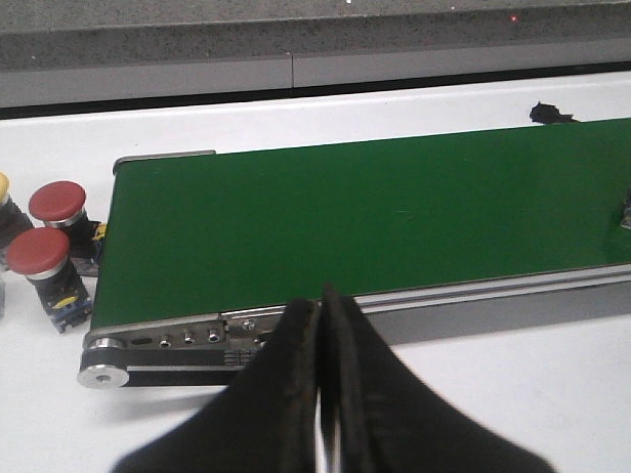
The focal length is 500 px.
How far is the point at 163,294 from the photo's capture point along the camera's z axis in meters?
0.32

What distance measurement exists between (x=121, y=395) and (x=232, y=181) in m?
0.17

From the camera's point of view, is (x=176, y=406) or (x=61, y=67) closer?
(x=176, y=406)

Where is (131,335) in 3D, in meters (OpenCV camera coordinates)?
(-0.108, 0.058, 0.302)

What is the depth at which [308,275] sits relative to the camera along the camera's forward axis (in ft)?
1.08

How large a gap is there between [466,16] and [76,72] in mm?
409

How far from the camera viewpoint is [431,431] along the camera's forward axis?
64 millimetres

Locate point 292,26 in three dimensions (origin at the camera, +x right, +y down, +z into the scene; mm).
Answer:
(-23, -214, 504)

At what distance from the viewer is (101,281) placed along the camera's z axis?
0.32m

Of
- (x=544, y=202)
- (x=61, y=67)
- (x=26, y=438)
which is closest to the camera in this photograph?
(x=26, y=438)

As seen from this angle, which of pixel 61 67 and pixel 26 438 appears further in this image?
pixel 61 67

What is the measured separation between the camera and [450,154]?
0.41 metres

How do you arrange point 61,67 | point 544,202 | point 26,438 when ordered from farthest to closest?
point 61,67
point 544,202
point 26,438

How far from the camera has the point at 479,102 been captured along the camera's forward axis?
0.57 m

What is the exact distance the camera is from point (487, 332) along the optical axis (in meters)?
0.38

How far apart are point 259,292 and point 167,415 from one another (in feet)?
0.34

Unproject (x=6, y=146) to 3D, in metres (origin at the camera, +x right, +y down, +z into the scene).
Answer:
(-0.309, -0.090, 0.506)

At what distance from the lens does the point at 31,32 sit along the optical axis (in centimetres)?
47.2

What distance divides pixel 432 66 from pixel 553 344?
1.130 ft

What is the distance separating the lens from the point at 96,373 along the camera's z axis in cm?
28.7

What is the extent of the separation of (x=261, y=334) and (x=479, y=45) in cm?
42.8

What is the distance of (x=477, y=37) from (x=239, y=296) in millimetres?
412

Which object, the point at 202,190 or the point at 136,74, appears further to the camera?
the point at 136,74
